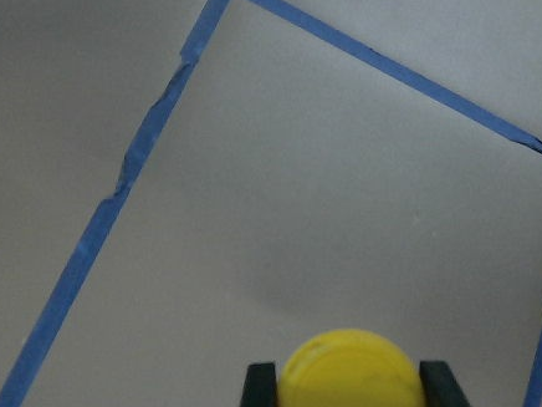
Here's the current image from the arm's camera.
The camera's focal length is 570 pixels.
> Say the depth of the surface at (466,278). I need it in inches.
12.1 in
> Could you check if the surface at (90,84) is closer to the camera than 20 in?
yes
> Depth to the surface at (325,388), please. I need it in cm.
14.7 cm
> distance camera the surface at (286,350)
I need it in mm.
279 mm
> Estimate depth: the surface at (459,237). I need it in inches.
12.2 in
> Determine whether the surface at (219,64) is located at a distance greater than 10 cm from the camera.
yes
